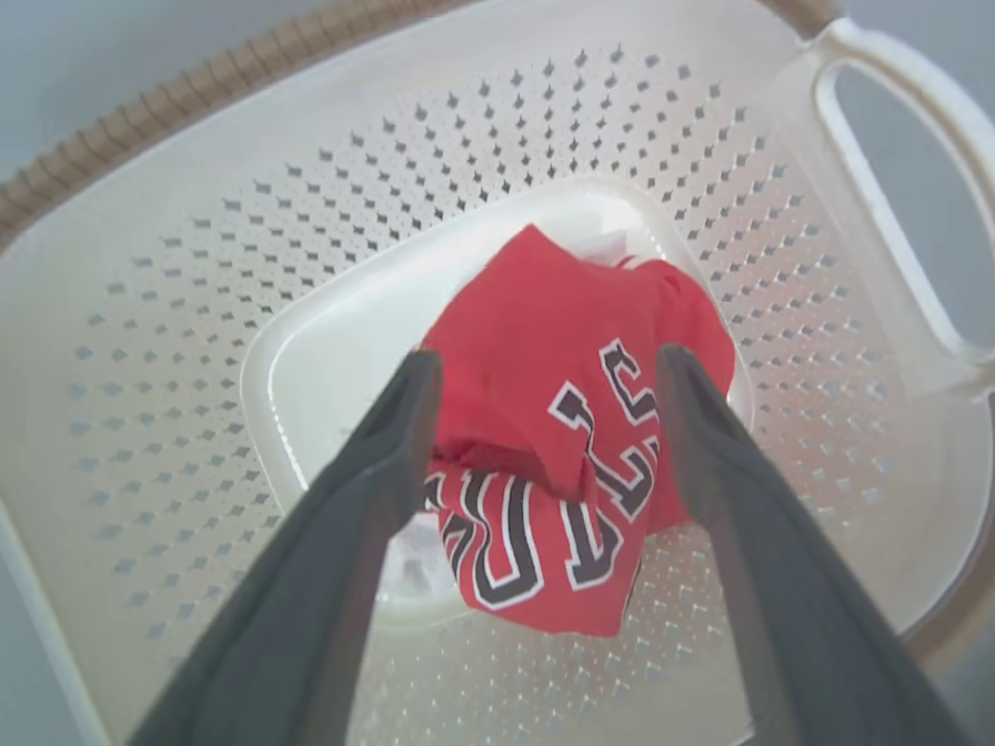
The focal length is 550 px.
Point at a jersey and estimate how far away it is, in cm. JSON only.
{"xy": [549, 489], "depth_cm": 19.0}
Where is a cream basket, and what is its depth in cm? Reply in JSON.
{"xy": [183, 292], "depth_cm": 22.9}
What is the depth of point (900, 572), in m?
0.173
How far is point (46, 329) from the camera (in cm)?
18.4
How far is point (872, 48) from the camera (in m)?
0.150
